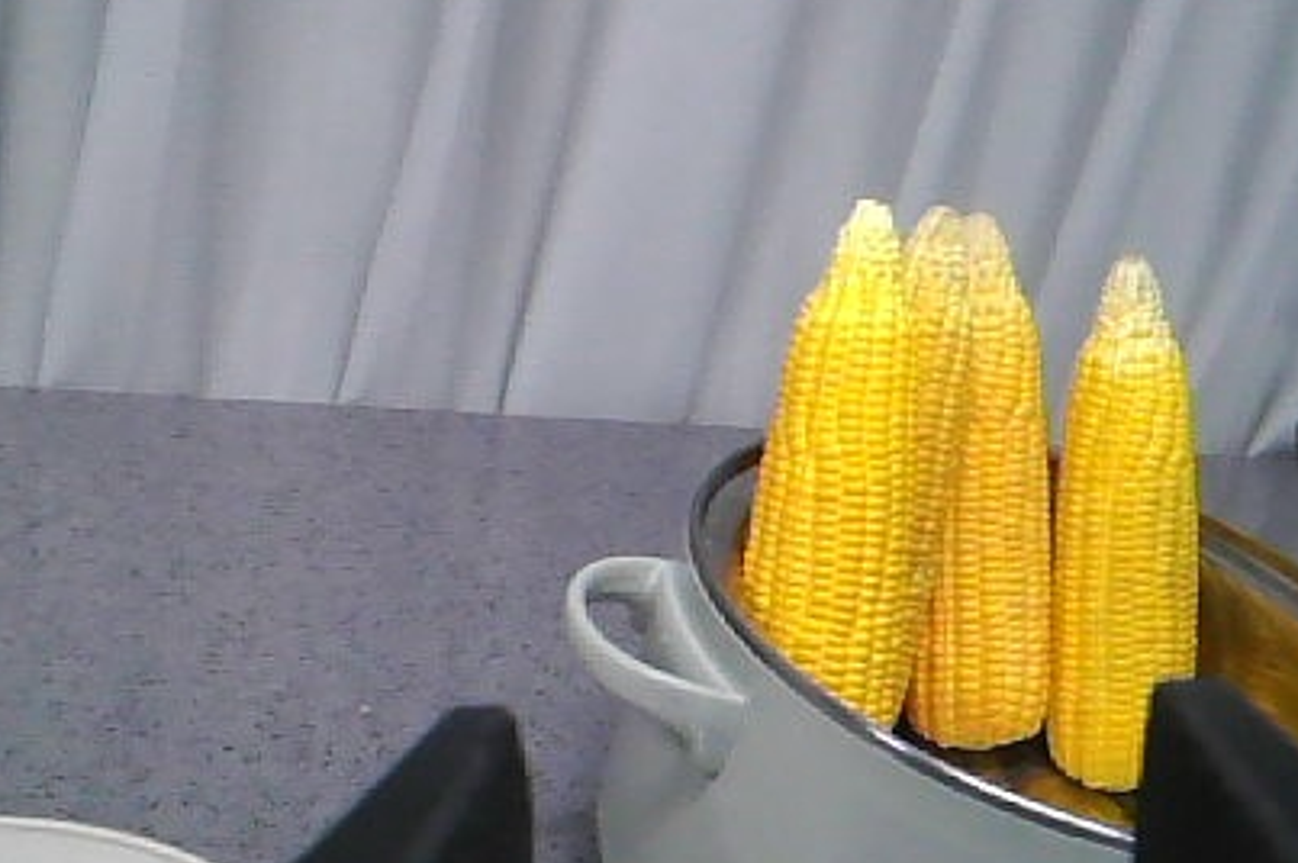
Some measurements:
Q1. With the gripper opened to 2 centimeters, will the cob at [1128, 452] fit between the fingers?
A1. Nope.

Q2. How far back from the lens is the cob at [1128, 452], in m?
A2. About 0.534 meters.

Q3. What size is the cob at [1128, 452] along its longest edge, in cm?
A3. About 18.1 centimeters.

